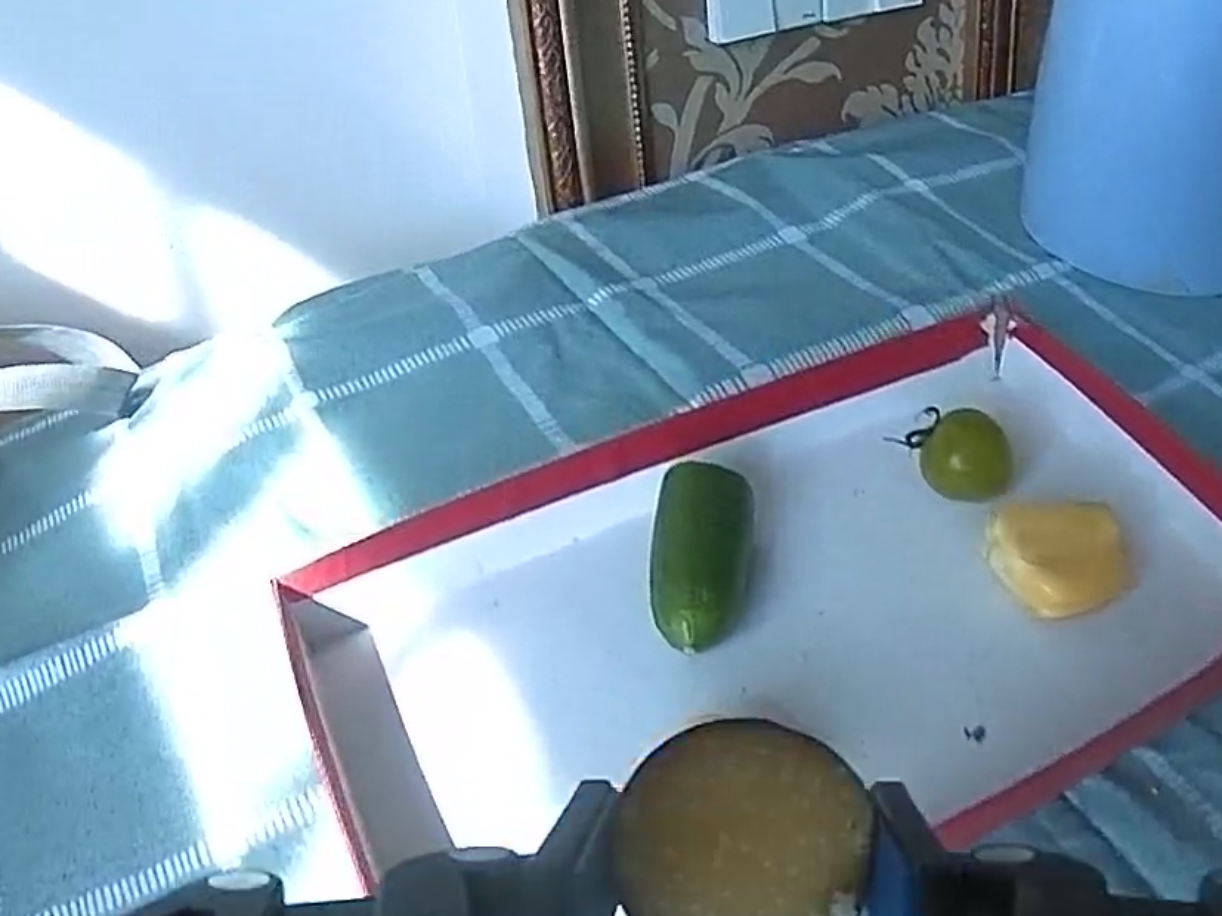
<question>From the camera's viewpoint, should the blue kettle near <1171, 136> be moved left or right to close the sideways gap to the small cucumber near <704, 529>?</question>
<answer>left</answer>
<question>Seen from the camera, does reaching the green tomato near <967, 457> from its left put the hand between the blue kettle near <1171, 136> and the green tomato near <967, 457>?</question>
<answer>no</answer>
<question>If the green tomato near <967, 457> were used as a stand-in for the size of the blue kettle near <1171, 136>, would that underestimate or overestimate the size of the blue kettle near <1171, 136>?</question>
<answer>underestimate</answer>
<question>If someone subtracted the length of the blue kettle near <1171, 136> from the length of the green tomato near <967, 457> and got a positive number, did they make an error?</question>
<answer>yes</answer>
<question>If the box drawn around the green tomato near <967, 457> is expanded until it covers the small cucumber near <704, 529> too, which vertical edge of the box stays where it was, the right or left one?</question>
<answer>right</answer>
